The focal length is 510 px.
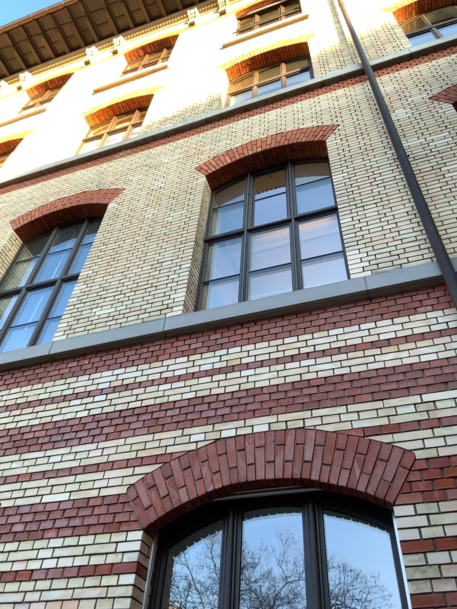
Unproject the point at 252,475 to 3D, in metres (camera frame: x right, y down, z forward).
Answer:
(0.17, 1.25, 3.57)

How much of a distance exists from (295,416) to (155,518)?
4.13 feet

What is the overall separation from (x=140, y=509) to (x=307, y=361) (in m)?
1.71

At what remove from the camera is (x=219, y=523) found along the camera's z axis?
376cm

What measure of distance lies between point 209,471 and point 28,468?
1.67 metres

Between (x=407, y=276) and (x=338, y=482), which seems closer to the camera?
(x=338, y=482)

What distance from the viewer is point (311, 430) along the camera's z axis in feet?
12.0

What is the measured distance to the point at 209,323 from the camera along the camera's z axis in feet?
15.9

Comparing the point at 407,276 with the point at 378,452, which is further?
the point at 407,276

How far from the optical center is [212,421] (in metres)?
4.03

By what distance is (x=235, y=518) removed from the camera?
11.8ft

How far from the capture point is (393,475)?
322cm

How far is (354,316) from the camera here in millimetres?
4309

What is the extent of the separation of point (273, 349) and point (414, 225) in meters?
1.80

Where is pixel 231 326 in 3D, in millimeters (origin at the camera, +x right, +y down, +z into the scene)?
(31, 256, 4742)

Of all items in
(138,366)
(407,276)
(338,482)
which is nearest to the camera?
(338,482)

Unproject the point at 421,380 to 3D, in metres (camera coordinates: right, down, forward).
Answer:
(1.39, 0.59, 3.63)

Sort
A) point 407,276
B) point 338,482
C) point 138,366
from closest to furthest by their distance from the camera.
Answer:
1. point 338,482
2. point 407,276
3. point 138,366

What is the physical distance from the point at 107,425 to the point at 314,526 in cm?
194

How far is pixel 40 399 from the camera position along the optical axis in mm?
4863

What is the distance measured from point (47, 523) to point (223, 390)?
1.67 m

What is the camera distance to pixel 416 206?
4832 mm
